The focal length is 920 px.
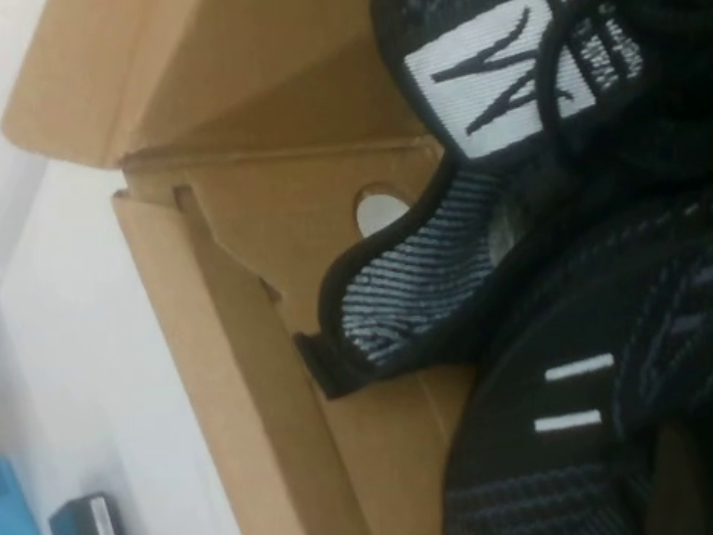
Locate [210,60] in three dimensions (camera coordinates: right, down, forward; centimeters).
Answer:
(-3.9, -5.5, 25.0)

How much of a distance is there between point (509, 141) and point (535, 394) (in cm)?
6.4

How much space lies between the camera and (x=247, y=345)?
0.911 ft

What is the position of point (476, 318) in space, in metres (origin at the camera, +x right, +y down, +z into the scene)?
(0.030, 0.013, 0.228)

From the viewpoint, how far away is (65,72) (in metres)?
0.30

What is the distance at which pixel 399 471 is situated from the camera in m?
0.28

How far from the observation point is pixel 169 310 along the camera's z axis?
0.29m

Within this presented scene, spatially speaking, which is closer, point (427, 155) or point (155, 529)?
point (427, 155)

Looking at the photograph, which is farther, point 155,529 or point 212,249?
point 155,529

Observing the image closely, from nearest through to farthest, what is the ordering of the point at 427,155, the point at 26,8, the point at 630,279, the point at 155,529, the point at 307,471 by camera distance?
the point at 630,279 → the point at 307,471 → the point at 427,155 → the point at 26,8 → the point at 155,529

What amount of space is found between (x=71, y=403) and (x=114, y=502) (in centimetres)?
10.3

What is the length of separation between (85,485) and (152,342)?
0.28 meters

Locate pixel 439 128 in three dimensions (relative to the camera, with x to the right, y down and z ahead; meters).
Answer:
(0.016, -0.027, 0.181)

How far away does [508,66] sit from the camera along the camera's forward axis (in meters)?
0.17

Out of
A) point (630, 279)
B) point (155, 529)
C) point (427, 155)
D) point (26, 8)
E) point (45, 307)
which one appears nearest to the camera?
point (630, 279)

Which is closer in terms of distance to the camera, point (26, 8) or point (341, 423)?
point (341, 423)

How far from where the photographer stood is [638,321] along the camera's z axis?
0.18m

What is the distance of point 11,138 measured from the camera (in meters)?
0.31

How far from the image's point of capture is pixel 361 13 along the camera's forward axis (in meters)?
0.25

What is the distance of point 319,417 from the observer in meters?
0.28

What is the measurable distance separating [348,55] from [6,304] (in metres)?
0.79

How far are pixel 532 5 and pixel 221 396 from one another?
15.3 centimetres

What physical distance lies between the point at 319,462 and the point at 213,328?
2.01 inches
